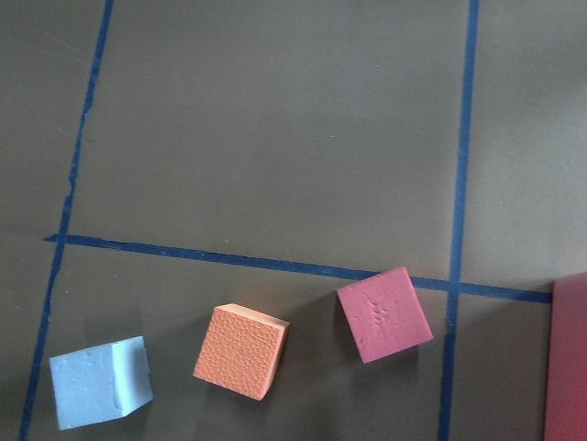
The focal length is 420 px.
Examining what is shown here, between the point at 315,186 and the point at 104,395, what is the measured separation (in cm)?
26.8

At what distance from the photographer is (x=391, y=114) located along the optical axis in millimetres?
429

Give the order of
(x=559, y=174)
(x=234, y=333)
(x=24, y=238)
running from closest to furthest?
(x=234, y=333) < (x=559, y=174) < (x=24, y=238)

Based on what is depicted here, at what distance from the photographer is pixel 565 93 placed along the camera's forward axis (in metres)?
0.41

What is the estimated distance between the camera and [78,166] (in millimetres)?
455

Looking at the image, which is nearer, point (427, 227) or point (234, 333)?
point (234, 333)

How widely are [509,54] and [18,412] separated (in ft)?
2.01

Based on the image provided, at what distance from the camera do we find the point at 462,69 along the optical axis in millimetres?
428

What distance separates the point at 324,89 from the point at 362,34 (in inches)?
2.83

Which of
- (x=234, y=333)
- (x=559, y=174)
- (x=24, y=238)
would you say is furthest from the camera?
(x=24, y=238)

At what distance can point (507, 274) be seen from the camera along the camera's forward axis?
1.299 ft

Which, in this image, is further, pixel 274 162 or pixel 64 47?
pixel 64 47

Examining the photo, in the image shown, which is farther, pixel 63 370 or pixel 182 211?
pixel 182 211

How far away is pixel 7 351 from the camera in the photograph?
435 mm

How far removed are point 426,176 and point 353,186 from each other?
0.07m

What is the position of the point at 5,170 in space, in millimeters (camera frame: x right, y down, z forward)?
(-316, -53, 463)

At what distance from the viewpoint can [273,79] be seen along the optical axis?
1.467ft

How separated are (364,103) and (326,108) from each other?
4.0 cm

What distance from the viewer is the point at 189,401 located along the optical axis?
0.41 meters

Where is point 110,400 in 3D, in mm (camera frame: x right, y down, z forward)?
(-157, 155, 362)

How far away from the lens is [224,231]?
1.408 feet

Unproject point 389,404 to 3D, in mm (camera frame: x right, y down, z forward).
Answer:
(87, 170, 390)

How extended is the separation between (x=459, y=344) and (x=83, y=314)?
37.1cm
